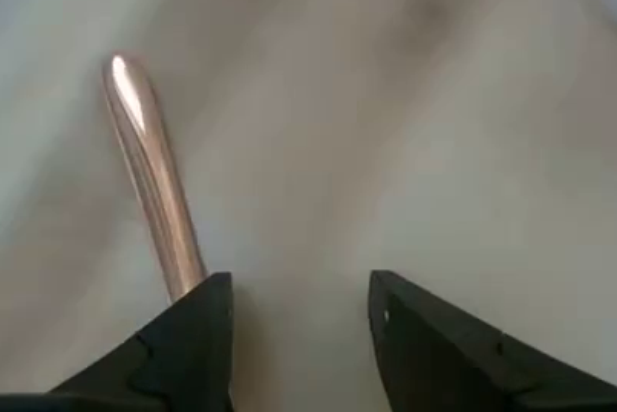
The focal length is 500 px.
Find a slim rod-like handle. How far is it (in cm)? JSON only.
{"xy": [152, 170], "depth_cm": 12.5}
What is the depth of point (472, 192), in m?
0.121
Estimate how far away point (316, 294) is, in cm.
11.7
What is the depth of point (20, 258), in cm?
12.4
